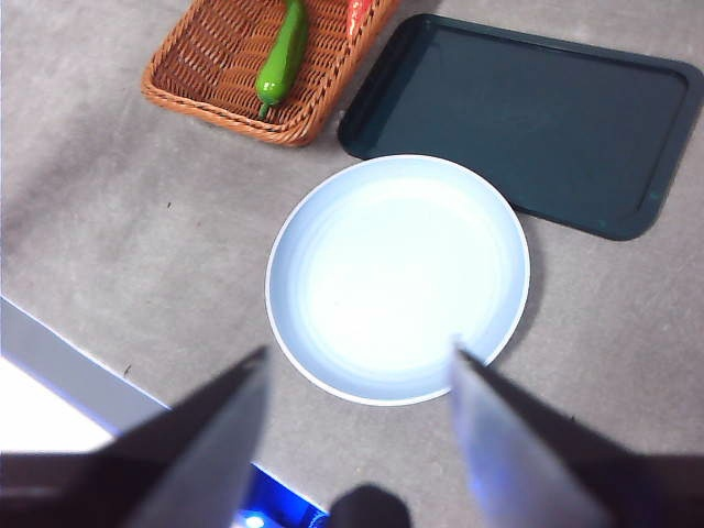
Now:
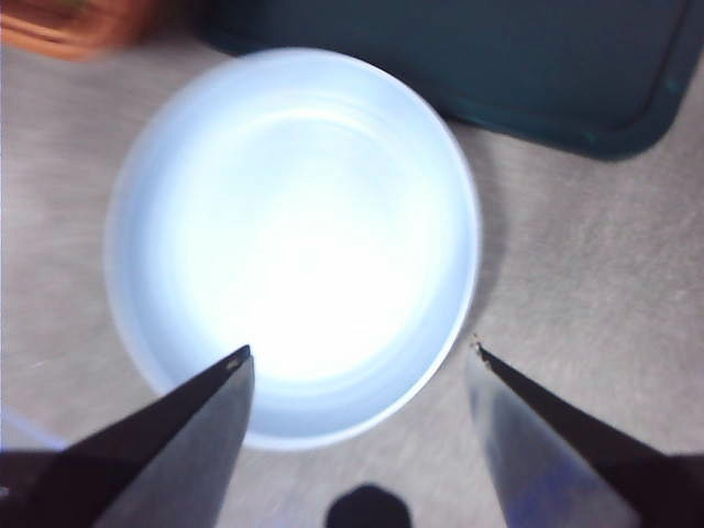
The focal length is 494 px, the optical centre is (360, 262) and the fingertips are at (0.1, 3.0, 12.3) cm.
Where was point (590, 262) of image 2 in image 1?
[604, 302]
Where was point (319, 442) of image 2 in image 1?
[404, 403]
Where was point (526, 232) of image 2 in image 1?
[559, 280]
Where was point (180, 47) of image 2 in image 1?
[329, 152]
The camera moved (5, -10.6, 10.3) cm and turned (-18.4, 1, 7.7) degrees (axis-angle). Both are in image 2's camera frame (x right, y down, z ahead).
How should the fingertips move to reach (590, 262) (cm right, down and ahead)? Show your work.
Same point in image 1: (604, 302)
Lens distortion: small
Corrected for the turn = (604, 302) rotated by (18.4, -1, -7.7) degrees = (594, 108)
Shift in y = 108 - 262 = -154 px
Pixels from centre = 108 - 262 = -154 px
Depth = (focal length × move down - pixels from centre × move ahead) / shift = (494 × (-10.6) - (-154) × 10.3) / (-154) = (-5236.4 - (-1586.2)) / (-154) = -3650.2 / (-154) = 23.7 cm
Right of the camera = (x - centre x) × depth / focal length = (590 - 360) × 23.7 / 494 = 11.0 cm
Down from the camera = (y - centre y) × depth / focal length = (262 - 262) × 23.7 / 494 = 0.0 cm
From the fingertips = (right, down, depth) - fingertips = (11.0, 0.0, 23.7) - (0.1, 3.0, 12.3) = (10.9, -3.0, 11.4) cm
Between the fingers? no
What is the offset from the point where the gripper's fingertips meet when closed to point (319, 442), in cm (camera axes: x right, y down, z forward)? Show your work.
Same point in image 1: (404, 403)
Lens distortion: small
Corrected for the turn = (404, 403) rotated by (18.4, -1, -7.7) degrees = (401, 235)
Shift in y = 235 - 442 = -207 px
Pixels from centre = 235 - 262 = -27 px
Depth = (focal length × move down - pixels from centre × move ahead) / shift = (494 × (-10.6) - (-27) × 10.3) / (-207) = (-5236.4 - (-278.1)) / (-207) = -4958.3 / (-207) = 24.0 cm
Right of the camera = (x - centre x) × depth / focal length = (319 - 360) × 24.0 / 494 = -2.0 cm
Down from the camera = (y - centre y) × depth / focal length = (442 - 262) × 24.0 / 494 = 8.7 cm
From the fingertips = (right, down, depth) - fingertips = (-2.0, 8.7, 24.0) - (0.1, 3.0, 12.3) = (-2.1, 5.7, 11.7) cm
Between the fingers? no
